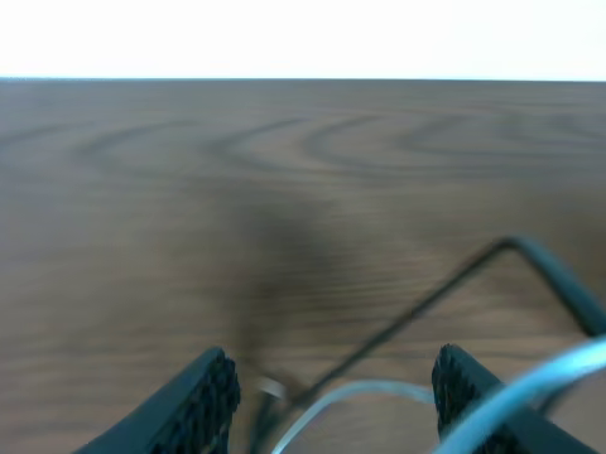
Question: Going by depth from the camera, is pixel <278, 401> the nearer one relative to pixel <172, 51>?
Answer: yes

Question: Looking at this photo, what's the depth of pixel <518, 86>?
Answer: About 0.518 m.

Question: Pixel <366, 346> from pixel <102, 361>, distance?
Answer: Around 0.186 m, point to point.

